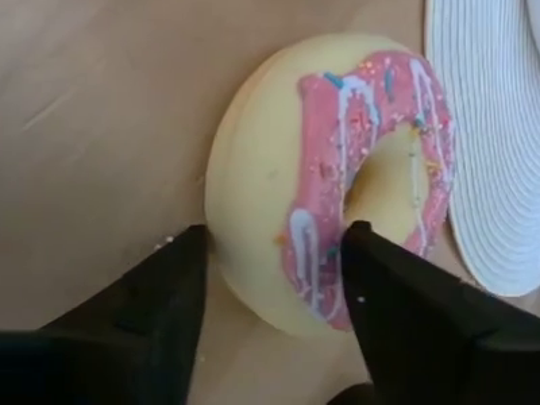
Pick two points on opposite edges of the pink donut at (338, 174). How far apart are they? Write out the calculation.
Real span: about 7.7 cm
Edge pixels: (224, 279), (433, 70)
Apparent span = sqrt((433 - 224)^2 + (279 - 70)^2) = 296 px
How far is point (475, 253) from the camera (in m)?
0.222
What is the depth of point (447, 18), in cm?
17.2
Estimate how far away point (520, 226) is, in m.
0.254
